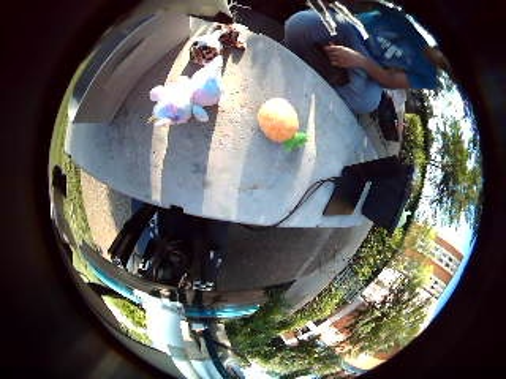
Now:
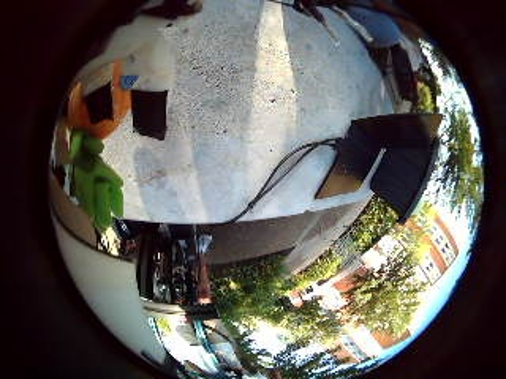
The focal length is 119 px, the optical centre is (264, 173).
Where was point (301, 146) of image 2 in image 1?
[317, 182]
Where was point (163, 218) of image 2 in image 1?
[238, 219]
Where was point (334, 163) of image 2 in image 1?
[334, 193]
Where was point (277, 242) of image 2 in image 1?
[279, 274]
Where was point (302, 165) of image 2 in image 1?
[317, 192]
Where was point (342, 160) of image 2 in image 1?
[340, 191]
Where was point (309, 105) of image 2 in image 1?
[322, 162]
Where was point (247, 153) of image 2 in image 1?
[295, 184]
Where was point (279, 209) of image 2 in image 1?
[302, 220]
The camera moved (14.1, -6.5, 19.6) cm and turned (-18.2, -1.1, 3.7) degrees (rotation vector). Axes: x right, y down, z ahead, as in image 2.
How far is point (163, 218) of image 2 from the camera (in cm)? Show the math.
Same point in image 1: (238, 219)
Lens distortion: too large to triangulate
Estimated depth ≈ 19.1 cm
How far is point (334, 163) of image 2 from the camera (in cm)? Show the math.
Same point in image 1: (334, 193)
Lens distortion: too large to triangulate
Estimated depth ≈ 29.1 cm
